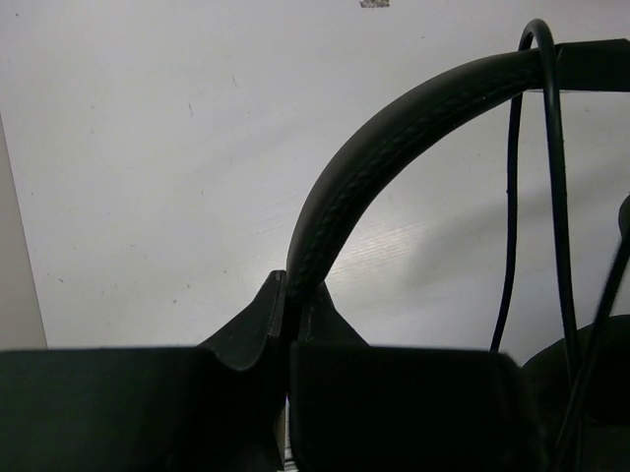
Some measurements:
Say the depth of the spot at 227,360. In centimetres, please.
Answer:
The spot at 227,360 is at a depth of 7.0 cm.
What is the true 3D distance from the spot at 227,360 to the headphones at 394,128, in centimetres?
Answer:
distance from the spot at 227,360 to the headphones at 394,128 is roughly 6.8 cm
ok so the headphones at 394,128 and the spot at 155,314, which one is further away from the camera in this shot
Answer:
Between the headphones at 394,128 and the spot at 155,314, the one lying at greater depth is the spot at 155,314.
Can you tell how far the spot at 435,33 is from the camera, in centimetres?
Answer:
Seen from the camera, the spot at 435,33 lies at a depth of 37.9 cm.
Who is nearer to the camera, the spot at 605,97 or the spot at 79,201?
Answer:
For the spot at 605,97 versus the spot at 79,201, closer to the camera is the spot at 605,97.
Of the two, the spot at 29,57 and the spot at 185,71, which is closest to the camera?
Answer:
Looking at the spot at 29,57 and the spot at 185,71, what sits nearer the lens is the spot at 185,71.
How far are the spot at 29,57 and the spot at 79,201 from each other, in centimetres?
Answer:
In the real scene, the spot at 29,57 and the spot at 79,201 are separated by 23.9 cm, point to point.
